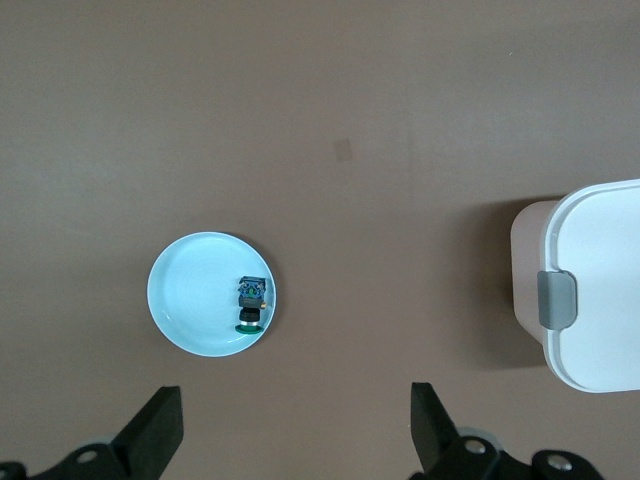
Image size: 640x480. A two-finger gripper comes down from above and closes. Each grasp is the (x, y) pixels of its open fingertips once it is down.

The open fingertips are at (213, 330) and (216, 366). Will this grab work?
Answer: Yes

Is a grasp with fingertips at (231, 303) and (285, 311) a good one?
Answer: Yes

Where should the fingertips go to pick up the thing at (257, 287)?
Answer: [[232, 312], [262, 343]]

